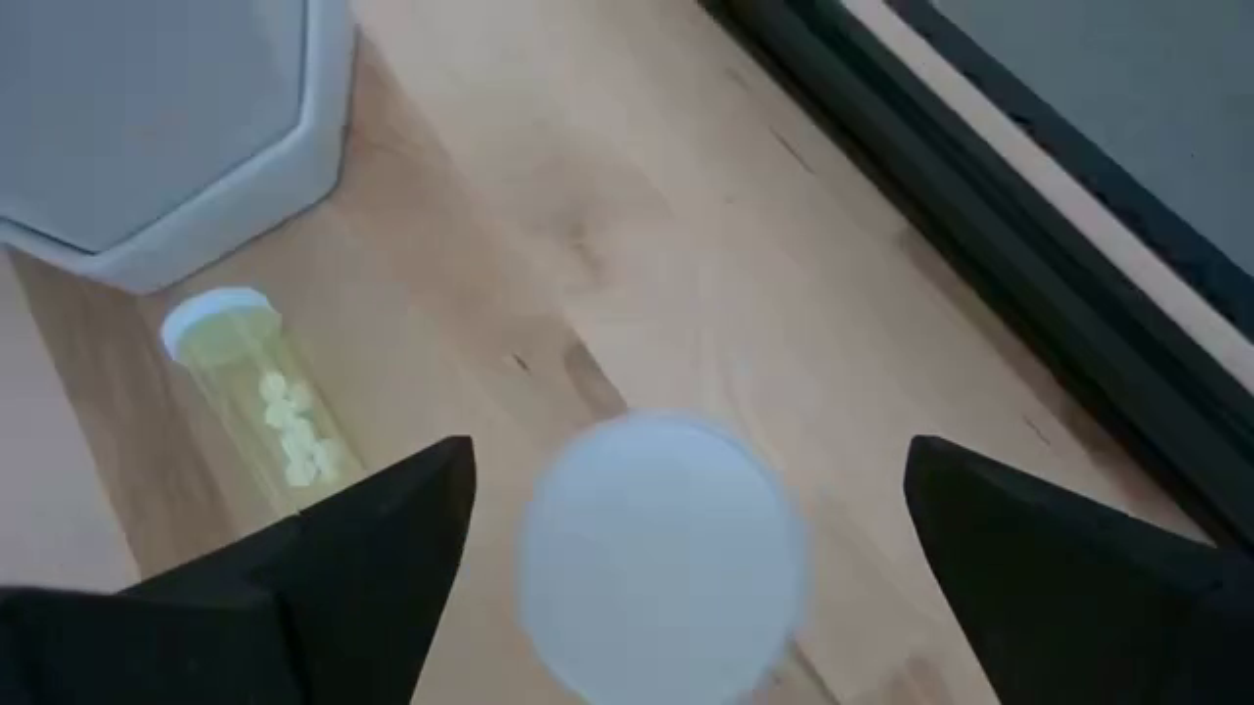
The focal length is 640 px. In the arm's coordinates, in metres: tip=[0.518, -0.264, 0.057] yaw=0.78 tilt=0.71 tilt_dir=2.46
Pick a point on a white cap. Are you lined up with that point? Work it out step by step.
White cap: at (663, 553)
Going straight down, the gripper lands at: (699, 464)
Error right in the picture: about -0.006 m
Error up in the picture: about -0.016 m
Picture right, in the arm's axes = (cos(yaw), sin(yaw)) = (cos(0.78), sin(0.78)) = (0.711, 0.703)
Picture up, in the arm's axes = (-sin(yaw), cos(yaw)) = (-0.703, 0.711)
Move = error right * picture right + error up * picture up = -0.006 * (0.711, 0.703) + (-0.016) * (-0.703, 0.711) = (0.007, -0.016) m
Goal = tip + move = (0.518, -0.264) + (0.007, -0.016) = (0.525, -0.280) m
Distance to move = sqrt(0.007^2 + (-0.016)^2) = 0.017 m
Lined up (within 0.02 m)? 0.017 < 0.02, so yes
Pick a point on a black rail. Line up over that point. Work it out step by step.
Black rail: at (982, 245)
Going straight down, the gripper lands at: (699, 464)
Error right in the picture: about 0.073 m
Error up in the picture: about 0.061 m
Picture right, in the arm's axes = (cos(yaw), sin(yaw)) = (cos(0.78), sin(0.78)) = (0.711, 0.703)
Picture up, in the arm's axes = (-sin(yaw), cos(yaw)) = (-0.703, 0.711)
Move = error right * picture right + error up * picture up = 0.073 * (0.711, 0.703) + 0.061 * (-0.703, 0.711) = (0.009, 0.095) m
Goal = tip + move = (0.518, -0.264) + (0.009, 0.095) = (0.527, -0.169) m
Distance to move = sqrt(0.009^2 + 0.095^2) = 0.095 m
Lined up before the move (within 0.02 m)? 0.095 >= 0.02, so no
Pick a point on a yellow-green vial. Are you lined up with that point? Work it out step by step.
Yellow-green vial: at (265, 400)
Going straight down, the gripper lands at: (699, 464)
Error right in the picture: about -0.121 m
Error up in the picture: about 0.028 m
Picture right, in the arm's axes = (cos(yaw), sin(yaw)) = (cos(0.78), sin(0.78)) = (0.711, 0.703)
Picture up, in the arm's axes = (-sin(yaw), cos(yaw)) = (-0.703, 0.711)
Move = error right * picture right + error up * picture up = -0.121 * (0.711, 0.703) + 0.028 * (-0.703, 0.711) = (-0.106, -0.065) m
Goal = tip + move = (0.518, -0.264) + (-0.106, -0.065) = (0.412, -0.329) m
Distance to move = sqrt((-0.106)^2 + (-0.065)^2) = 0.124 m
Lined up (within 0.02 m)? 0.124 >= 0.02, so no
